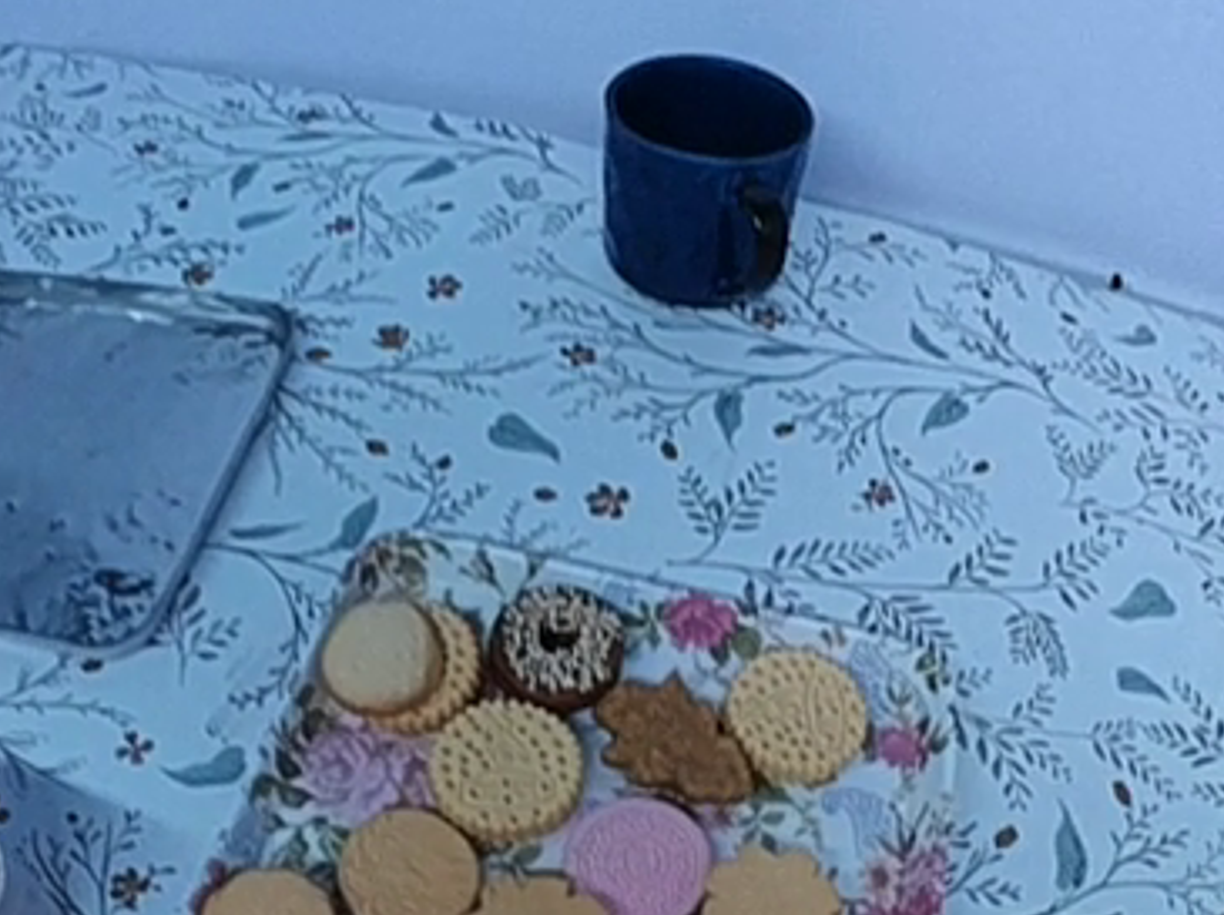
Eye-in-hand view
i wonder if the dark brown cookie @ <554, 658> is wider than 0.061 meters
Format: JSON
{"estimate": false}

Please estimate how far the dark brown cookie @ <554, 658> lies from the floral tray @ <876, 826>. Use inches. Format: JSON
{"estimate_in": 4.6}

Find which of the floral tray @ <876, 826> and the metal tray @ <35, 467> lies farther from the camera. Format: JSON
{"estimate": "metal tray"}

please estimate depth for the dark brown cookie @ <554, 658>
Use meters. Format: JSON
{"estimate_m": 0.360}

